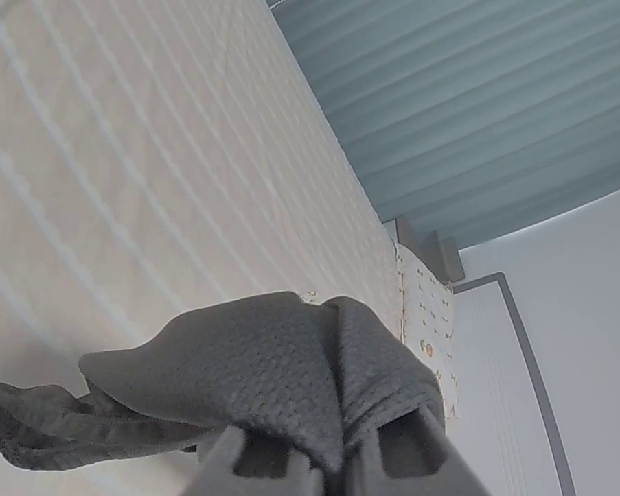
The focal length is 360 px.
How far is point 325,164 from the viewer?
1.177 metres

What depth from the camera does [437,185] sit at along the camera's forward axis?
1.841m

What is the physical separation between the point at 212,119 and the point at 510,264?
1731 millimetres

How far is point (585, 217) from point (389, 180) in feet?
3.741

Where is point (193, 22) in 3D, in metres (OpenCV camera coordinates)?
(-0.261, -0.468, 0.645)

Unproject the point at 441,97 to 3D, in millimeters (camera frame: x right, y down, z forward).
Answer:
(634, -700, 1523)

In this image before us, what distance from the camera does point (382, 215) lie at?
2.020m

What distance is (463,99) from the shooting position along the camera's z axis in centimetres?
151.3

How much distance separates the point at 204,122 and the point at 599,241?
1915mm

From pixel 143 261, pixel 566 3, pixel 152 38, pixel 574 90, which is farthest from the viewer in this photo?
pixel 574 90

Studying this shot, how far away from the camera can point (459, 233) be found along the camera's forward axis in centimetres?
203.1

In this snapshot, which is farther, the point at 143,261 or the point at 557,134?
the point at 557,134

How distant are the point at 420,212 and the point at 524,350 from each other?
3.023 feet

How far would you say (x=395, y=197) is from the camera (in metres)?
1.933

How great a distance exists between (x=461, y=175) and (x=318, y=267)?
1.254m

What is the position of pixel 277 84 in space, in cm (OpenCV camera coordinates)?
(-10.2, -48.8, 99.4)

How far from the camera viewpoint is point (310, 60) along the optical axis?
1.519m

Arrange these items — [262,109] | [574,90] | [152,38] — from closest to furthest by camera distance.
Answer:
[152,38]
[262,109]
[574,90]

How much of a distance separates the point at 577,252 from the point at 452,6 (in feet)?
4.487

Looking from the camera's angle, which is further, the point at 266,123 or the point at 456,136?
the point at 456,136

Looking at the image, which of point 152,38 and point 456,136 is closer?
point 152,38

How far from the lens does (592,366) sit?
1.158m

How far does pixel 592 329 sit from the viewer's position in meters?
1.260
